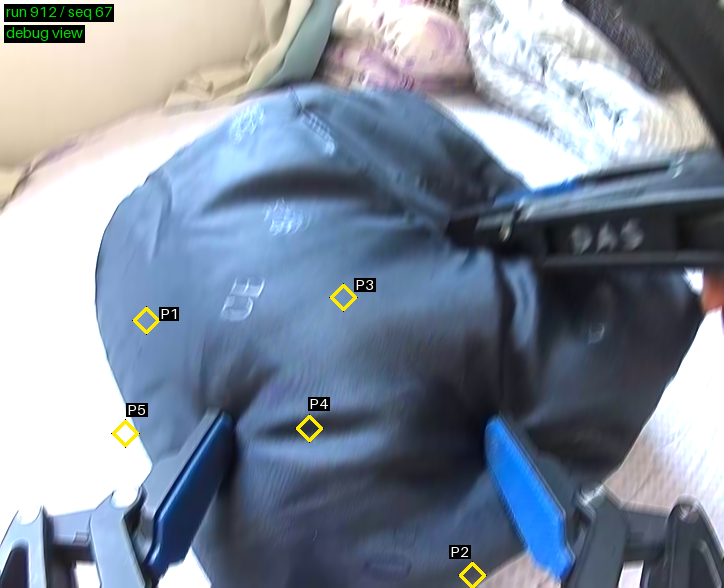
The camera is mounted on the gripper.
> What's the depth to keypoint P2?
Approx. 9.0 cm
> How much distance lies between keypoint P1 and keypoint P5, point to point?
Approx. 9.8 cm
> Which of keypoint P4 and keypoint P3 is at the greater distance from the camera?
Keypoint P3
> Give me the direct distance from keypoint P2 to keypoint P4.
Approx. 7.2 cm
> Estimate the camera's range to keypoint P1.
Approx. 15.4 cm
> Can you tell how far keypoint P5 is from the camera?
Approx. 19.2 cm
